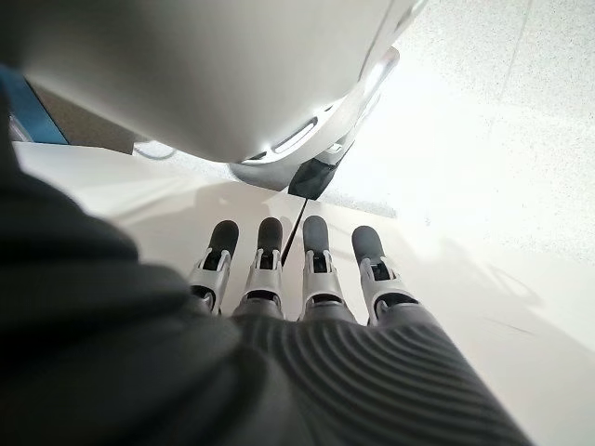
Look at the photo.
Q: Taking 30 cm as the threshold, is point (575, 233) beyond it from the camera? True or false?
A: true
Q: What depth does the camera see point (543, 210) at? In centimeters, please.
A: about 49.4 cm
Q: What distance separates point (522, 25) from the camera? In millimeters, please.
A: about 453 mm
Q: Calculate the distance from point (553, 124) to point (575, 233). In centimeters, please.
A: about 20.0 cm
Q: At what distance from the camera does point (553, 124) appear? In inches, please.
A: about 18.5 in
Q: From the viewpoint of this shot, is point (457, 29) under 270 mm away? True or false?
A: false
